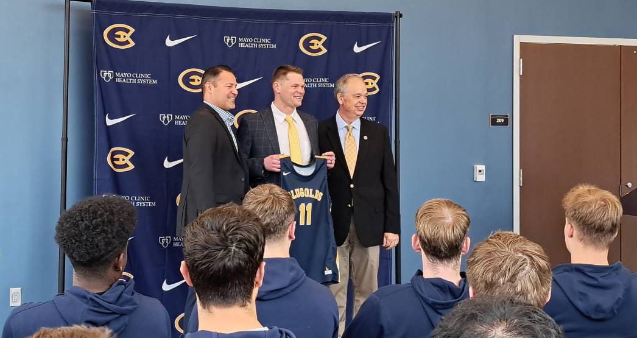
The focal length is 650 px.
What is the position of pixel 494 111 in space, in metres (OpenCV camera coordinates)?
(1.32, -0.44, 4.92)

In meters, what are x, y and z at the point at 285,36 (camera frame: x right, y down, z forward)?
(-0.22, -0.89, 4.40)

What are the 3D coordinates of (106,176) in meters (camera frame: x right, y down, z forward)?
(-1.31, 0.04, 4.03)

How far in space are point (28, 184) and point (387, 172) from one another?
88.0 inches

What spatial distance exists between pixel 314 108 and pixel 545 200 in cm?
197

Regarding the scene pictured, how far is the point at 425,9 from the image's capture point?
15.7 ft

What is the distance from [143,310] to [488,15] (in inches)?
151

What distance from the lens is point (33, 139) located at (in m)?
4.03

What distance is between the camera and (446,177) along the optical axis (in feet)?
15.9

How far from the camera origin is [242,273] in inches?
56.7

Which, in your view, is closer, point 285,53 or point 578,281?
point 578,281

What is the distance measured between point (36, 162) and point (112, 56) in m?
0.80

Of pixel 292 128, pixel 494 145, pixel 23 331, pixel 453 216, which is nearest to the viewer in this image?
pixel 23 331

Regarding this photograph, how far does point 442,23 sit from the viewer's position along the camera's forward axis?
4822 mm

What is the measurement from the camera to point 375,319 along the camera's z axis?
6.45 ft

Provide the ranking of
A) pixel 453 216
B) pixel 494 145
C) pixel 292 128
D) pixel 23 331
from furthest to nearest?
pixel 494 145
pixel 292 128
pixel 453 216
pixel 23 331

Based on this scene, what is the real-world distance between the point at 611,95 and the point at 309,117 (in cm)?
255

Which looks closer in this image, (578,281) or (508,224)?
(578,281)

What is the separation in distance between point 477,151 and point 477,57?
70cm

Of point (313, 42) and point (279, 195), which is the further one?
point (313, 42)

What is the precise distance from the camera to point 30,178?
159 inches

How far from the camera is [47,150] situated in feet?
13.3

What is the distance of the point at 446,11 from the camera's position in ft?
15.8
